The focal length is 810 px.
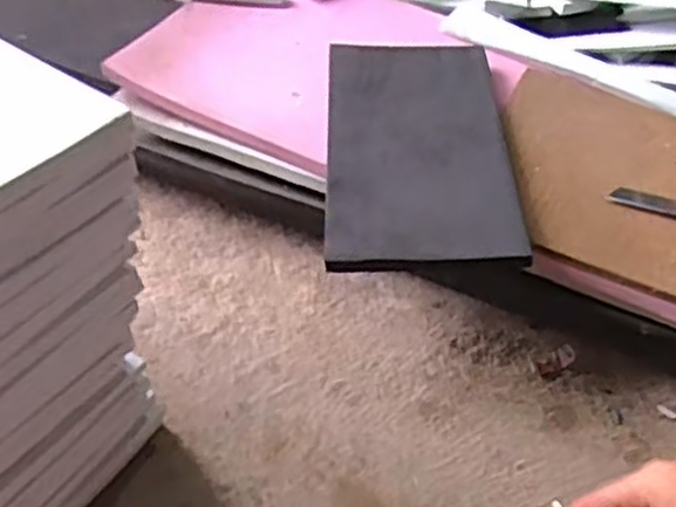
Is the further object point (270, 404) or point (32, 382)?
point (270, 404)

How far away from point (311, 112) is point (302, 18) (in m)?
0.145

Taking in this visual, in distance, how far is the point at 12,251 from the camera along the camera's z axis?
37.6 centimetres

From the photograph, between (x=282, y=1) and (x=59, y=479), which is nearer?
(x=59, y=479)

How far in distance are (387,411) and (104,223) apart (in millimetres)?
306

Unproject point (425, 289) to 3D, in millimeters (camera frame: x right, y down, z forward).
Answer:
(78, 32, 709)

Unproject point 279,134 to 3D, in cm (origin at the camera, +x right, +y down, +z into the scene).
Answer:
(-5.0, -10.4, 71.4)

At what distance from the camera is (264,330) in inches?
26.94

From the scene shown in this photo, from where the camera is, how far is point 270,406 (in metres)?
0.638

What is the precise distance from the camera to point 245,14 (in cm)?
82.0

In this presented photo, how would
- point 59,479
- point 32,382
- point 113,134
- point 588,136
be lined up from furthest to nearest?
point 588,136 → point 59,479 → point 32,382 → point 113,134

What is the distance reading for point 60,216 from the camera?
38.7cm

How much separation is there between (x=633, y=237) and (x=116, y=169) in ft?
1.392

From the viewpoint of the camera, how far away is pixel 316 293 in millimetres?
707

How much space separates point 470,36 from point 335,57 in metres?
0.152

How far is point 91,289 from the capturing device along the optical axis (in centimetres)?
45.2

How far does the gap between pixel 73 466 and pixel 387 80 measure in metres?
0.417

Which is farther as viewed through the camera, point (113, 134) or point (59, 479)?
point (59, 479)

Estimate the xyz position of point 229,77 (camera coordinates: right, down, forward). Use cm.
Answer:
(-9.9, -16.2, 75.6)

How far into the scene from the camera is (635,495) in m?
0.333

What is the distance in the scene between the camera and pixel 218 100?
0.733 metres

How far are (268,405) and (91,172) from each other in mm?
304

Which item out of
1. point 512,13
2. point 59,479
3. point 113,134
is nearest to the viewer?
point 113,134
